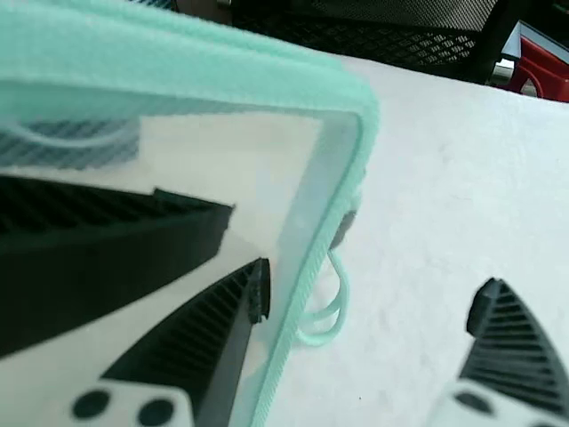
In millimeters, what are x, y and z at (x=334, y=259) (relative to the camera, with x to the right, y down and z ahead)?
(38, 36, 286)

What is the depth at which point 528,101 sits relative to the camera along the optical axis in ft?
1.28

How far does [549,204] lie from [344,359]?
210 mm

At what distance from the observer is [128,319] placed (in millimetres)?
260

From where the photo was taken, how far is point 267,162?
345 mm

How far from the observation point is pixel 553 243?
296 millimetres

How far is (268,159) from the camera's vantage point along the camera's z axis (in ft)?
1.14

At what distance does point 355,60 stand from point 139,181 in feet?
0.84

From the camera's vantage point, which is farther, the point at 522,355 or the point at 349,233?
the point at 349,233

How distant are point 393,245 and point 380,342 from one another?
74 mm

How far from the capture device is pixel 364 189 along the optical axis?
0.33m

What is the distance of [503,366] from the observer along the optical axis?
8.5 cm

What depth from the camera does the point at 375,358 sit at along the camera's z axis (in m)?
0.25

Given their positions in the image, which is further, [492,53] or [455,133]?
[492,53]

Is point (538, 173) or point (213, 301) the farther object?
point (538, 173)

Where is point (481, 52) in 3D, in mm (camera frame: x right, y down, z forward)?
(285, -222, 576)

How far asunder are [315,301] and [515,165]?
212mm

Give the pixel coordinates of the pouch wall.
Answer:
[178, 80]
